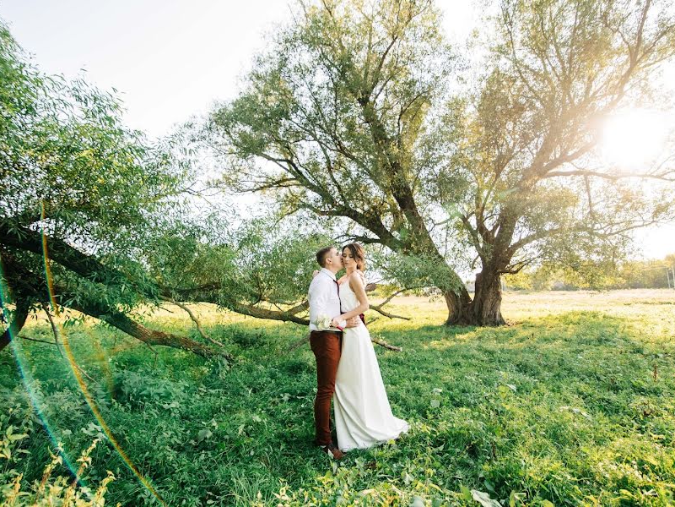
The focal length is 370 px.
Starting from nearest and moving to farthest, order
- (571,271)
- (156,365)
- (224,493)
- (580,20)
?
(224,493)
(156,365)
(580,20)
(571,271)

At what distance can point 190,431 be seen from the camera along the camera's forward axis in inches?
197

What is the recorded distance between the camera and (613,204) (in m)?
14.5

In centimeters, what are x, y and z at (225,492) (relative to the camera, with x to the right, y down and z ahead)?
(-114, 244, 379)

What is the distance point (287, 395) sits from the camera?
258 inches

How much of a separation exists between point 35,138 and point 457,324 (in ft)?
52.4

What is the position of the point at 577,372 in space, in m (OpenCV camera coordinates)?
(5.15, 2.54, 7.72)

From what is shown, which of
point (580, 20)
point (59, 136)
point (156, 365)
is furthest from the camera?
point (580, 20)

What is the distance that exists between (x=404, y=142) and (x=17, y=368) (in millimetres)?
13127

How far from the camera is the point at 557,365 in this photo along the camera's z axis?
330 inches

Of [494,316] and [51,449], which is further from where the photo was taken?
[494,316]

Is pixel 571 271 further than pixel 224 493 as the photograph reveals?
Yes

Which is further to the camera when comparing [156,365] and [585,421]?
[156,365]

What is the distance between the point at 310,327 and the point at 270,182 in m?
12.2

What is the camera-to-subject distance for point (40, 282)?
583 cm

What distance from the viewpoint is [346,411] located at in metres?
4.88

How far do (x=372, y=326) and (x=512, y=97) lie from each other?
11599mm

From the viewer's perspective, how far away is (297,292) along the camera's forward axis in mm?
8586

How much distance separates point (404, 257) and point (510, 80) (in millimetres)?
8958

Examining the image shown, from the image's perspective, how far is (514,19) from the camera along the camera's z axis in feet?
46.4

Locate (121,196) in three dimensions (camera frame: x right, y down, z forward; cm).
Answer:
(-310, -82, 536)

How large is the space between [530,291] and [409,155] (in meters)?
59.5

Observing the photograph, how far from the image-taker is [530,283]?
18.9 m
